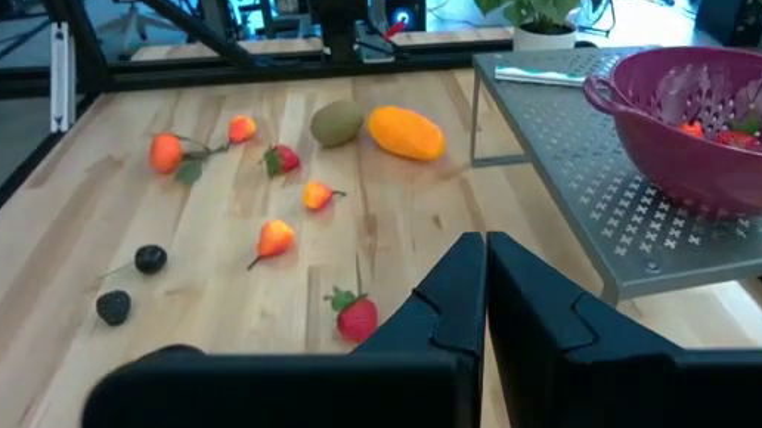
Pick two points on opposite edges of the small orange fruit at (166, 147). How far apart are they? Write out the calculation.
True size ≈ 4.6 cm
Edge pixels: (166, 133), (166, 173)
Apparent size = 173 - 133 = 40 px
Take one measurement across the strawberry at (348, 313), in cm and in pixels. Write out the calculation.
True size ≈ 3.1 cm
Edge pixels: (336, 326), (366, 297)
Apparent size = √((366 - 336)² + (326 - 297)²) = 42 px
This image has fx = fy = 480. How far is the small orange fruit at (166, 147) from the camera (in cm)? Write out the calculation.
Depth = focal length × true size / apparent size = 480 × 4.6 / 40 = 55.2 cm
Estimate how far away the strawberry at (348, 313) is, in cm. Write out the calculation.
Depth = focal length × true size / apparent size = 480 × 3.1 / 42 = 35.4 cm
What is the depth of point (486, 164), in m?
0.578
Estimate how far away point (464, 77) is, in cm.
77.8
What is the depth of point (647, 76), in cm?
32.9
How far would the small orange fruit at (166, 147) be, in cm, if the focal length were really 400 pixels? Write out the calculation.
Depth = focal length × true size / apparent size = 400 × 4.6 / 40 = 46.0 cm
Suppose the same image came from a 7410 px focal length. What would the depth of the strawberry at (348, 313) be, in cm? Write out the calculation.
Depth = focal length × true size / apparent size = 7410 × 3.1 / 42 = 546.9 cm
